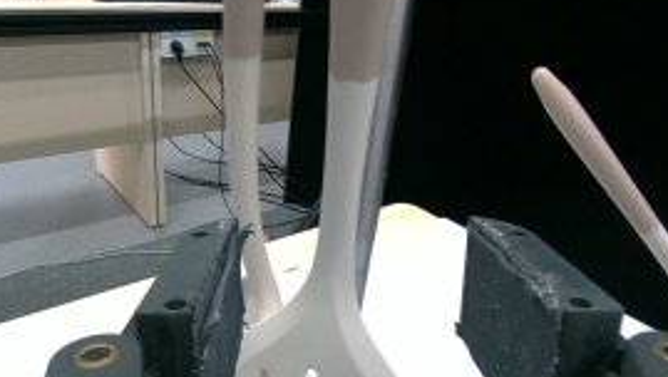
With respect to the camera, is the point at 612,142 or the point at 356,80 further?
the point at 612,142

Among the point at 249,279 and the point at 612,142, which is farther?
the point at 612,142

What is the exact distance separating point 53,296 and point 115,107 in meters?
0.598

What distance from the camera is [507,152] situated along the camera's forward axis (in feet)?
4.555

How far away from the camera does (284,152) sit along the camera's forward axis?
1989 millimetres

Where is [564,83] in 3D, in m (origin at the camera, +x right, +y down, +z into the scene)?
(0.518, -0.236, 1.246)

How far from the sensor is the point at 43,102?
1.516 m

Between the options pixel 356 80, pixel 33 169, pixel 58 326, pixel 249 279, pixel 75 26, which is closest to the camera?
pixel 356 80

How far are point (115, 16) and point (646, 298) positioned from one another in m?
1.267

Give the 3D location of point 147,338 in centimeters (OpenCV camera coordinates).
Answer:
(-2.5, 2.0, 7.1)

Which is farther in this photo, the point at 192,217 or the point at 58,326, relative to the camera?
the point at 192,217

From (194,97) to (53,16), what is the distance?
0.794 meters

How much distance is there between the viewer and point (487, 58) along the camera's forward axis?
1.382 metres

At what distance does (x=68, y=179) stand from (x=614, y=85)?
1.980m

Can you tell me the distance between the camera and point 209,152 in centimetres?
248.7

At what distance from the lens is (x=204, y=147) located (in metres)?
2.525

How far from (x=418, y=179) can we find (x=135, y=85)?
0.918 m

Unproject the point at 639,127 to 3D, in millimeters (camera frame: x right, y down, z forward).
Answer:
(631, -124, 1146)

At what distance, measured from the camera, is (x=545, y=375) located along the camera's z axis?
75 millimetres

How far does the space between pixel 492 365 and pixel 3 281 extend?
5.835 ft

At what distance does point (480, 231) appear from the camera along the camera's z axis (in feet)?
0.332

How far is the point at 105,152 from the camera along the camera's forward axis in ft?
6.938

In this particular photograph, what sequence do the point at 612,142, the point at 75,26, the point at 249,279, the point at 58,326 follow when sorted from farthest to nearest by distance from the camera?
the point at 612,142, the point at 75,26, the point at 58,326, the point at 249,279
